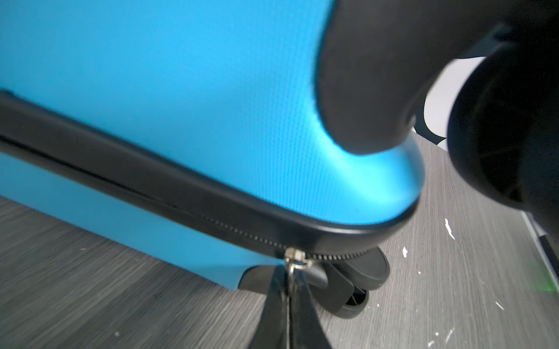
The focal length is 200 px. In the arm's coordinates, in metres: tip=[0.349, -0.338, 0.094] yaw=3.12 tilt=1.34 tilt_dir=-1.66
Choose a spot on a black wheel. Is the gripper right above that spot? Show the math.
Black wheel: pixel (358, 301)
Where the gripper would land: (283, 281)
Offset right in the picture ≈ 0.082 m
Offset up in the picture ≈ 0.017 m, ignoring height (the point only appears below the landing spot because of the viewpoint)
Picture right, in the arm's axes = (cos(yaw), sin(yaw)) = (cos(3.12), sin(3.12)) = (-1.000, 0.022)
Picture up, in the arm's axes = (-sin(yaw), cos(yaw)) = (-0.022, -1.000)
Move = offset right · picture right + offset up · picture up = 0.082 · (-1.000, 0.022) + 0.017 · (-0.022, -1.000) = (-0.082, -0.015) m
Target = tip + move = (0.349, -0.338) + (-0.082, -0.015) = (0.267, -0.353) m
Length of the move = √((-0.082)² + (-0.015)²) = 0.083 m
Lined up (within 0.02 m)? 0.083 ≥ 0.02, so no
